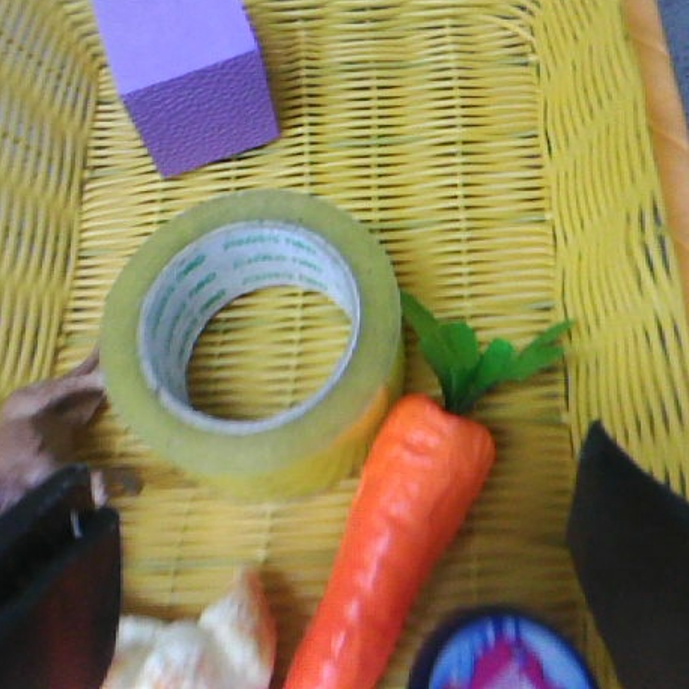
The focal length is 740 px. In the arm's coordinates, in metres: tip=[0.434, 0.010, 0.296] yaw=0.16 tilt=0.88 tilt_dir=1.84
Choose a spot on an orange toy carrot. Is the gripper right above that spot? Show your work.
Orange toy carrot: at (396, 525)
Spot straight below the gripper: (401, 624)
Error right in the picture ~ 0.001 m
Error up in the picture ~ 0.028 m
Picture right, in the arm's axes = (cos(yaw), sin(yaw)) = (cos(0.16), sin(0.16)) = (0.987, 0.159)
Picture up, in the arm's axes = (-sin(yaw), cos(yaw)) = (-0.159, 0.987)
Move = error right * picture right + error up * picture up = 0.001 * (0.987, 0.159) + 0.028 * (-0.159, 0.987) = (-0.003, 0.028) m
New position = tip + move = (0.434, 0.010) + (-0.003, 0.028) = (0.431, 0.038) m
Distance to move = sqrt((-0.003)**2 + 0.028**2) = 0.028 m
Lined up (within 0.02 m)? 0.028 >= 0.02, so no
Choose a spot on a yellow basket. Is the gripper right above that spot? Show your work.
Yellow basket: at (607, 223)
Spot straight below the gripper: (401, 624)
Error right in the picture ~ 0.087 m
Error up in the picture ~ 0.136 m
Picture right, in the arm's axes = (cos(yaw), sin(yaw)) = (cos(0.16), sin(0.16)) = (0.987, 0.159)
Picture up, in the arm's axes = (-sin(yaw), cos(yaw)) = (-0.159, 0.987)
Move = error right * picture right + error up * picture up = 0.087 * (0.987, 0.159) + 0.136 * (-0.159, 0.987) = (0.064, 0.148) m
New position = tip + move = (0.434, 0.010) + (0.064, 0.148) = (0.498, 0.158) m
Distance to move = sqrt(0.064**2 + 0.148**2) = 0.161 m
Lined up (within 0.02 m)? 0.161 >= 0.02, so no
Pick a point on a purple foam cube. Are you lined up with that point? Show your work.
Purple foam cube: at (185, 69)
Spot straight below the gripper: (401, 624)
Error right in the picture ~ -0.070 m
Error up in the picture ~ 0.204 m
Picture right, in the arm's axes = (cos(yaw), sin(yaw)) = (cos(0.16), sin(0.16)) = (0.987, 0.159)
Picture up, in the arm's axes = (-sin(yaw), cos(yaw)) = (-0.159, 0.987)
Move = error right * picture right + error up * picture up = -0.070 * (0.987, 0.159) + 0.204 * (-0.159, 0.987) = (-0.102, 0.190) m
New position = tip + move = (0.434, 0.010) + (-0.102, 0.190) = (0.332, 0.200) m
Distance to move = sqrt((-0.102)**2 + 0.190**2) = 0.216 m
Lined up (within 0.02 m)? 0.216 >= 0.02, so no
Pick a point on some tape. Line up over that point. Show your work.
Tape: at (250, 336)
Spot straight below the gripper: (401, 624)
Error right in the picture ~ -0.060 m
Error up in the picture ~ 0.121 m
Picture right, in the arm's axes = (cos(yaw), sin(yaw)) = (cos(0.16), sin(0.16)) = (0.987, 0.159)
Picture up, in the arm's axes = (-sin(yaw), cos(yaw)) = (-0.159, 0.987)
Move = error right * picture right + error up * picture up = -0.060 * (0.987, 0.159) + 0.121 * (-0.159, 0.987) = (-0.078, 0.110) m
New position = tip + move = (0.434, 0.010) + (-0.078, 0.110) = (0.356, 0.120) m
Distance to move = sqrt((-0.078)**2 + 0.110**2) = 0.135 m
Lined up to begin with (within 0.02 m)? 0.135 >= 0.02, so no
